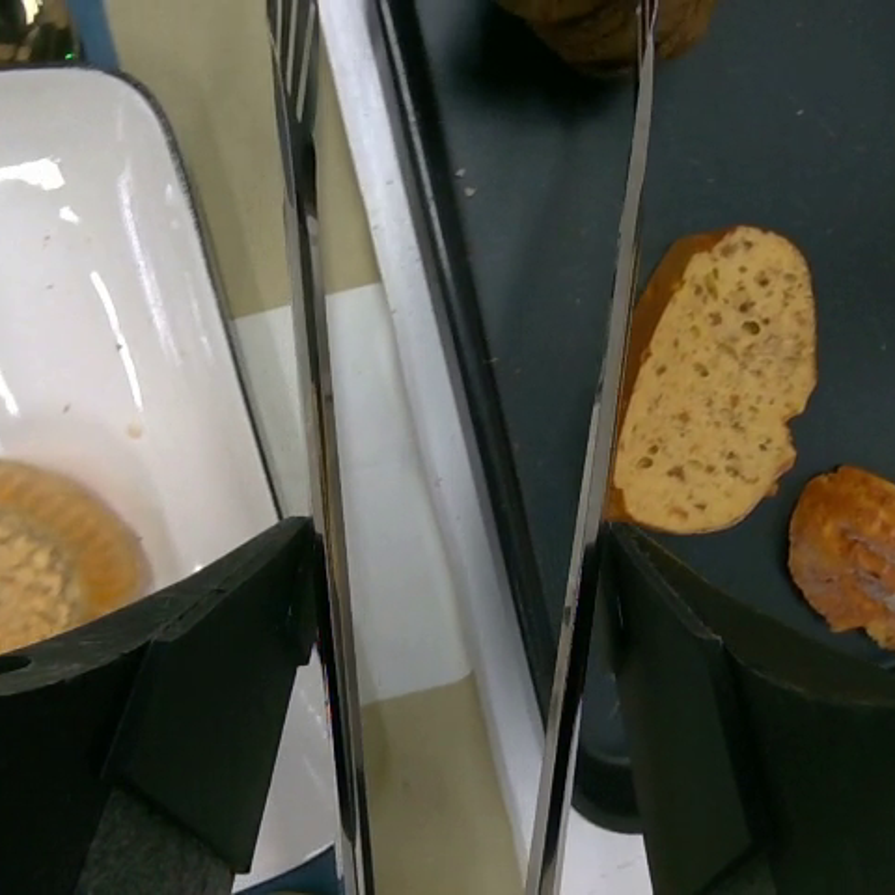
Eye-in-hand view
Question: Image question: is the dark tray at [843, 125] up or down from the bread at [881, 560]?
Answer: Up

Question: Suppose the gripper slides to the right. Is it moving away from the bread?
Answer: No

Question: To come in line with the gripper, should the dark tray at [843, 125] be moved right or left in this photo?
Answer: Left

Question: So if the arm pushes the gripper 8cm forward, do the fingertips end up past the dark tray at [843, 125] or not?
Answer: No

